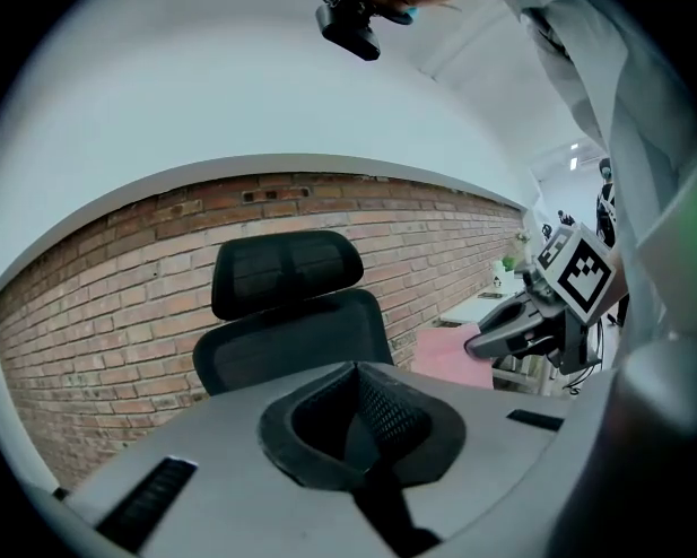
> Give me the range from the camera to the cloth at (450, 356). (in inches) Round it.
8in or so.
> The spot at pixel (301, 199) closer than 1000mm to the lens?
yep
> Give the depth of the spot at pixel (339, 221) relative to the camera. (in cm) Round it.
The spot at pixel (339, 221) sits about 65cm away.
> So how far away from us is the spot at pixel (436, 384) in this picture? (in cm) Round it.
Looks like 7cm.
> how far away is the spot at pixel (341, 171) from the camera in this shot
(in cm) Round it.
Estimated at 62cm.
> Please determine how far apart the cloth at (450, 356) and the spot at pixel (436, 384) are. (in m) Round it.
It comes to 0.17m.
